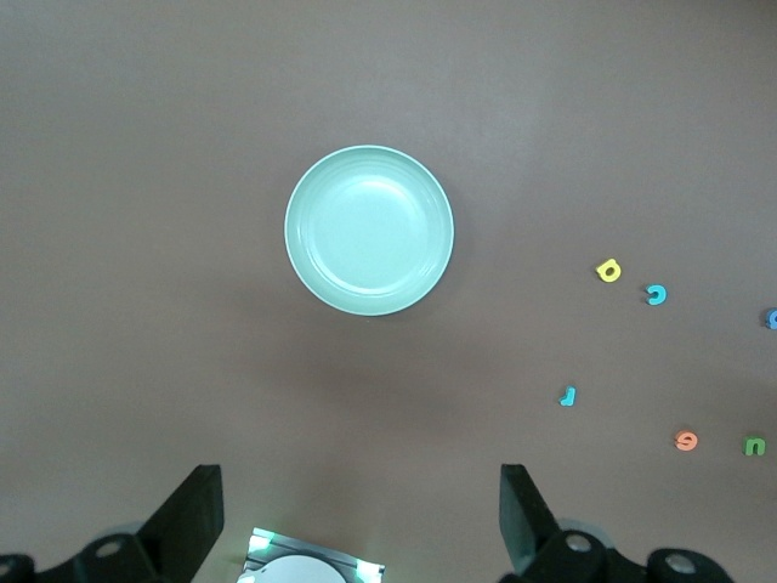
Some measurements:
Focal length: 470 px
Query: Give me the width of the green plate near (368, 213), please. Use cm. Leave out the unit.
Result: 19.6
